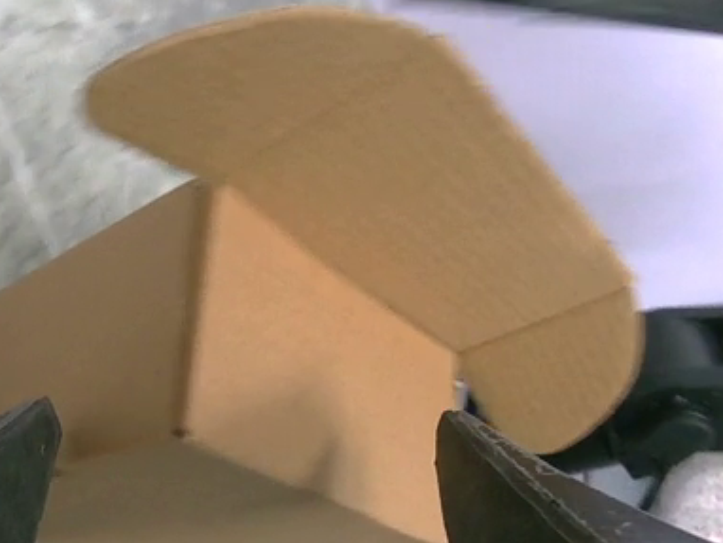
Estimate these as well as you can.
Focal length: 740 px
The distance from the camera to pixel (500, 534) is 109mm.
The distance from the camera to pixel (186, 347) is 139mm.
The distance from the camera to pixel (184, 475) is 147mm.
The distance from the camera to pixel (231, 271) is 153mm.
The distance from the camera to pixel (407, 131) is 151mm.
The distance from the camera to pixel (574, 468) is 490mm.
